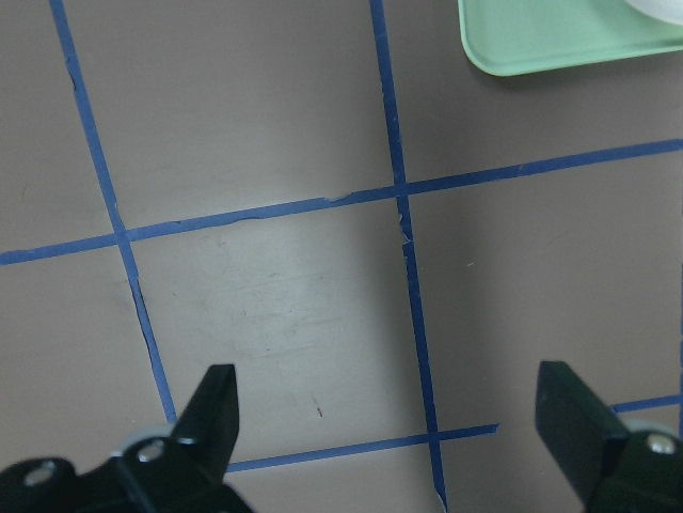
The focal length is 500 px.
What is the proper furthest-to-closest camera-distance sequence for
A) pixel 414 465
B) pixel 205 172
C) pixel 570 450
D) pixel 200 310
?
pixel 414 465 > pixel 200 310 > pixel 205 172 > pixel 570 450

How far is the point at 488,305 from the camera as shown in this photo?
44.1 centimetres

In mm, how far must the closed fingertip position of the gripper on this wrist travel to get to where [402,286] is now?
279

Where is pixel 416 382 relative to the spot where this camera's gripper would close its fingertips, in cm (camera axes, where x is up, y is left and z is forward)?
(-7.8, -5.0, 30.0)

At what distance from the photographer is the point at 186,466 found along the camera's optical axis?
0.313 ft

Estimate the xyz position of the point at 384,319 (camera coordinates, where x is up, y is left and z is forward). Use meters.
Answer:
(-0.057, -0.031, 0.443)

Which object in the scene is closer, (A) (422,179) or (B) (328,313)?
(A) (422,179)

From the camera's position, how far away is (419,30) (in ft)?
1.265

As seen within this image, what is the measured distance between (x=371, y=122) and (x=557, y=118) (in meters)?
0.150

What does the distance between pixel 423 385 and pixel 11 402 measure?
381 mm

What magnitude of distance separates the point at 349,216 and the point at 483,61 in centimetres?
16.1

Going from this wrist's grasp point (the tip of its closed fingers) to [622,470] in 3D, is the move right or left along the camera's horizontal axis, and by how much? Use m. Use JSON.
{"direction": "right", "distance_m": 0.039}

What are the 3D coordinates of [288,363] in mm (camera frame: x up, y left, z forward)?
(-98, 56, 452)

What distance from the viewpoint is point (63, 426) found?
0.467 meters

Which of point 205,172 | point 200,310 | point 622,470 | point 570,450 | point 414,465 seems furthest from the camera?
point 414,465

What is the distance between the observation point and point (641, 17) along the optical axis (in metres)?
0.384

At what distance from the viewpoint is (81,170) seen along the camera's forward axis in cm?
40.8

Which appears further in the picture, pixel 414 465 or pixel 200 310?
pixel 414 465

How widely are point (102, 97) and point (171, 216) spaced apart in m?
0.106

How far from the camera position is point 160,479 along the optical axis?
0.295 feet

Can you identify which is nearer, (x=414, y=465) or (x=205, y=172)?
(x=205, y=172)

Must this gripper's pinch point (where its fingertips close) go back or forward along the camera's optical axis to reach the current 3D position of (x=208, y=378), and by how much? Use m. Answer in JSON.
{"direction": "back", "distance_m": 0.027}

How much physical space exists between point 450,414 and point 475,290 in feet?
0.403

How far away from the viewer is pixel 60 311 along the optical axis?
43.8 cm

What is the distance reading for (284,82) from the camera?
0.394 meters

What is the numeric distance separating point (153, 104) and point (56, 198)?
0.378ft

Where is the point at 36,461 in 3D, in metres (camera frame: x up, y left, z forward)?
(-0.039, 0.060, 0.095)
